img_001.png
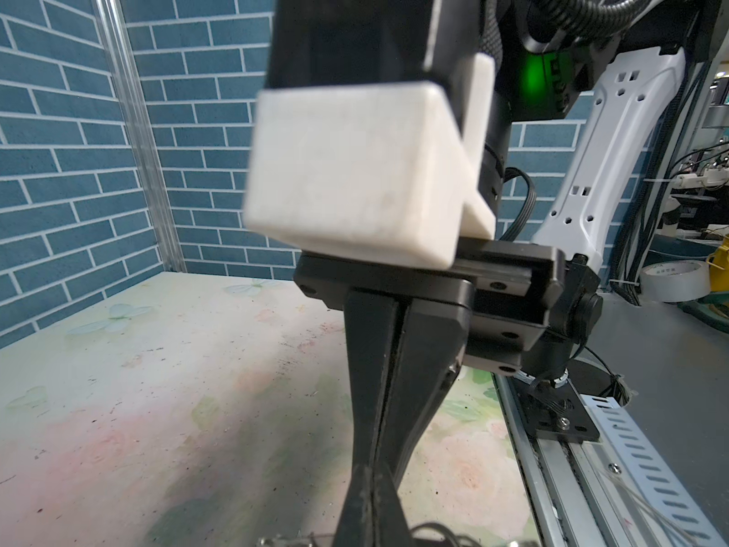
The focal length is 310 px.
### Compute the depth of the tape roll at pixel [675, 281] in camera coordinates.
0.555 meters

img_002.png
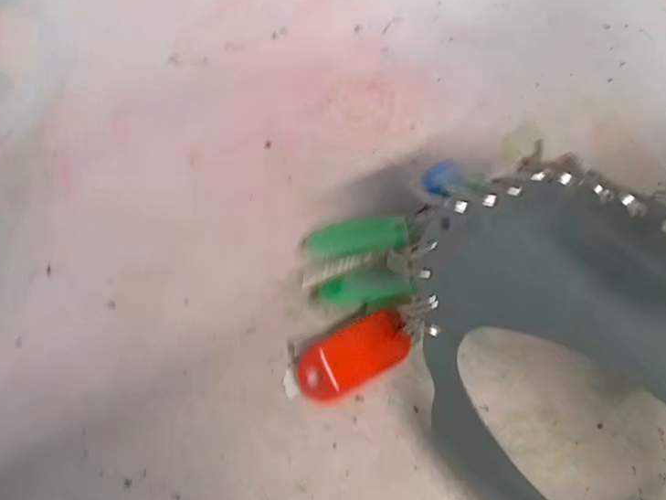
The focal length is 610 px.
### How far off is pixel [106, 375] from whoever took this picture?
0.235 meters

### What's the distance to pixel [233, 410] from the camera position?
0.236 meters

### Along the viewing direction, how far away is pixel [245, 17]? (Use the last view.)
0.330 meters

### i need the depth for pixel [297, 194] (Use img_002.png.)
0.283 meters

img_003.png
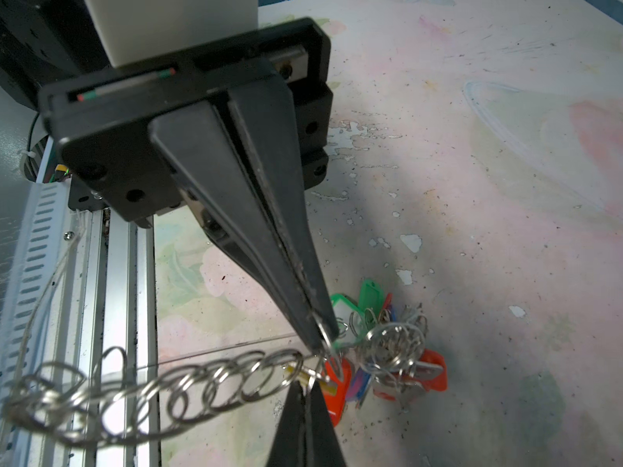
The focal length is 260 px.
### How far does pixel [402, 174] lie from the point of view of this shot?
0.299 meters

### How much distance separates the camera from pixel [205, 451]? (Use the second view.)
0.228 meters

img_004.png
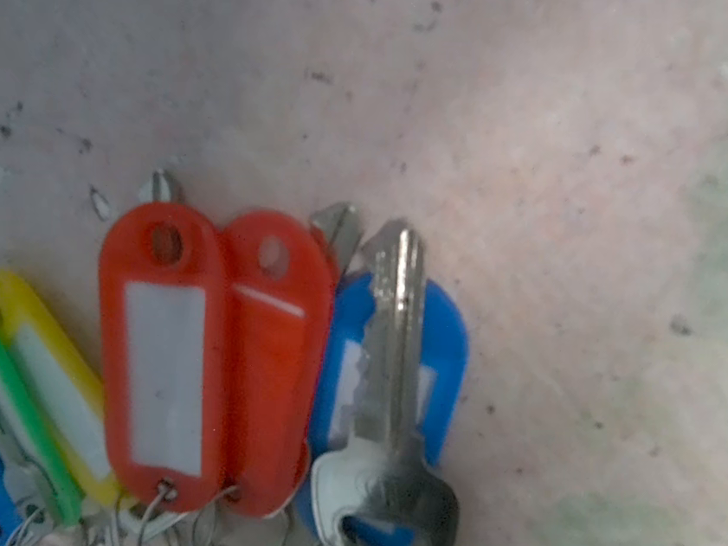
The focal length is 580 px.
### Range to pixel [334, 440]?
0.092 meters

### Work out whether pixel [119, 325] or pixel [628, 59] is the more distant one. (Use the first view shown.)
Pixel [119, 325]

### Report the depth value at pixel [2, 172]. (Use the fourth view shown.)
0.102 meters

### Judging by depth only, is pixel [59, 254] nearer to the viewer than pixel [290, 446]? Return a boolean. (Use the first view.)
False

